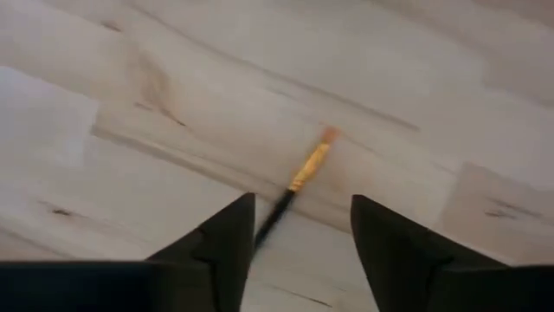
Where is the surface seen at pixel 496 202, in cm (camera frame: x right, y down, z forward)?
(12.7, 2.6, 16.1)

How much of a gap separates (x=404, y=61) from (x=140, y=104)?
15.9cm

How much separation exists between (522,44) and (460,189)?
0.09m

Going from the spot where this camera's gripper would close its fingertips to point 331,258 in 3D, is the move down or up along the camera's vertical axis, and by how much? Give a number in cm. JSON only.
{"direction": "down", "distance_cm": 4.2}

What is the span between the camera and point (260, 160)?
168 mm

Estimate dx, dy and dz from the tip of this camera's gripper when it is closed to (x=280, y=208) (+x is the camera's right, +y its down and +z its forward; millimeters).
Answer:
(-8, 12, 58)

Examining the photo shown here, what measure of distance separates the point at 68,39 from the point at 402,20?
0.20 meters

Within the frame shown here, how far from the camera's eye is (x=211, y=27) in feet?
0.55

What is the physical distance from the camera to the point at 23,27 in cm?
17.3

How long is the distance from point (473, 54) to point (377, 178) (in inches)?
3.53

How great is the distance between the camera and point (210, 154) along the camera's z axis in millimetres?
169

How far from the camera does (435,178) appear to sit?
0.16m

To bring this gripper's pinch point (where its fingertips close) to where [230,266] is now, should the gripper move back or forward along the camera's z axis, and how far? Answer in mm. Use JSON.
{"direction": "back", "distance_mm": 37}

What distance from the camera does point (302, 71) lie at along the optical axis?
6.51 inches

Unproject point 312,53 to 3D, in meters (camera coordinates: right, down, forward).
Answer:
(0.021, -0.061, 0.165)

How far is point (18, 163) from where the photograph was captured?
17.5 centimetres

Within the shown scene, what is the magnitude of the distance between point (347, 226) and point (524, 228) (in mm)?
101

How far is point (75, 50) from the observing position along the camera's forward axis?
0.17 metres

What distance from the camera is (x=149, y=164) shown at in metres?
0.17

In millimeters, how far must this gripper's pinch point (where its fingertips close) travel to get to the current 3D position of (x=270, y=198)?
61

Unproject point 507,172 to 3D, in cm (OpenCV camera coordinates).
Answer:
(13.3, 0.9, 16.1)

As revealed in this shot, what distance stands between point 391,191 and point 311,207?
4.8cm
